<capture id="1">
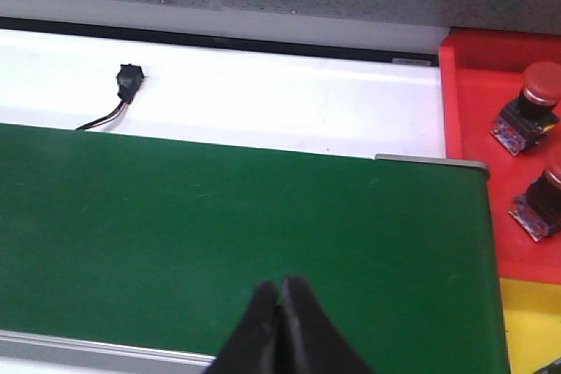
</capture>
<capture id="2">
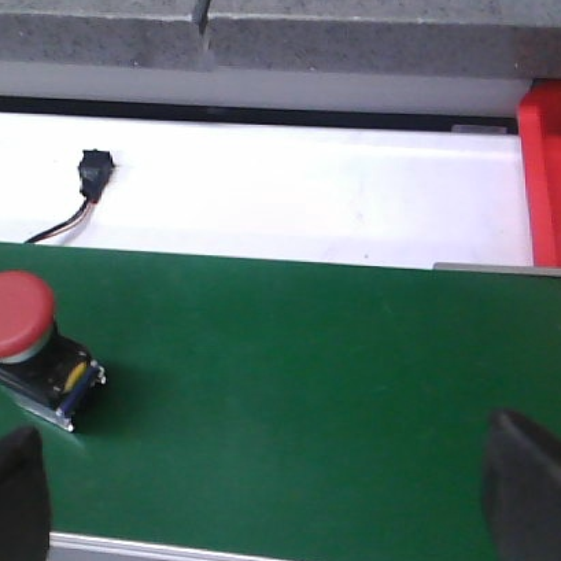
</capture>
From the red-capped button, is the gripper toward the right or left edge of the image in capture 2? right
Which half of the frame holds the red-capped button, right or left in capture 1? right
